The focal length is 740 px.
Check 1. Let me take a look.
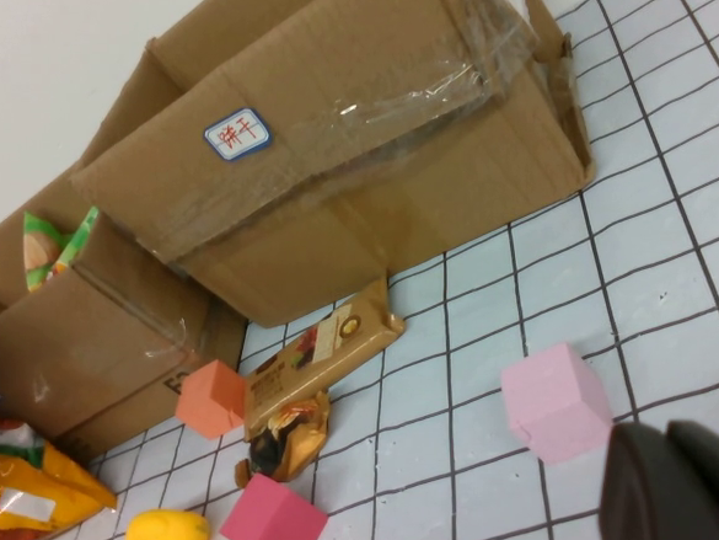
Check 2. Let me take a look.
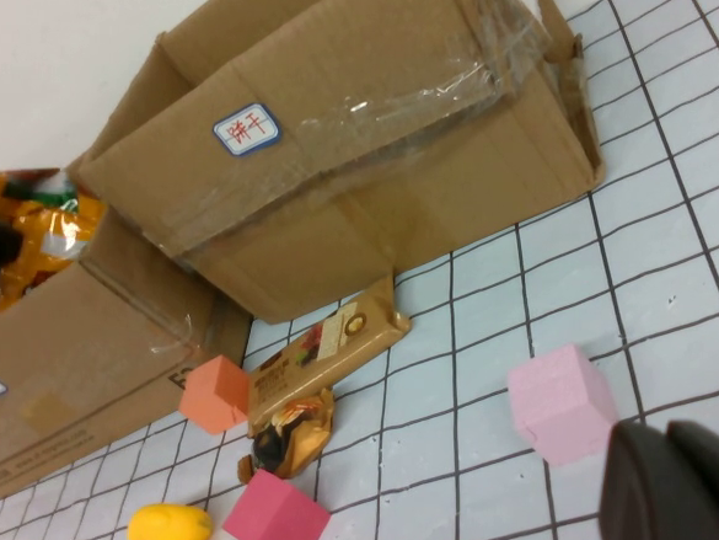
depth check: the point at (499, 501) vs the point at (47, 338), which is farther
point at (47, 338)
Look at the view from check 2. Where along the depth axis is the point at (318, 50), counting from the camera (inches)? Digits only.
15.1
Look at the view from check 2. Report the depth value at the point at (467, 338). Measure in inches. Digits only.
17.3
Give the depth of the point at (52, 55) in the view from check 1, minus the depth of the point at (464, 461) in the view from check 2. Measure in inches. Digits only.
9.8
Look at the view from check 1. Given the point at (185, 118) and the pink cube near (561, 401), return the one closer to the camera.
pink cube near (561, 401)
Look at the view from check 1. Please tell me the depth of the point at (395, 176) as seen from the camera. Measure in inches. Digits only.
17.6
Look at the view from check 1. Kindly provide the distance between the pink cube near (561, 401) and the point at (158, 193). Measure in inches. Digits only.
11.0
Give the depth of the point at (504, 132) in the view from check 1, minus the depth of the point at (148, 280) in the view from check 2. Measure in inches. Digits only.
-3.8
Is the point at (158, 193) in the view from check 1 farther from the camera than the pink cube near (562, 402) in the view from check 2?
Yes.
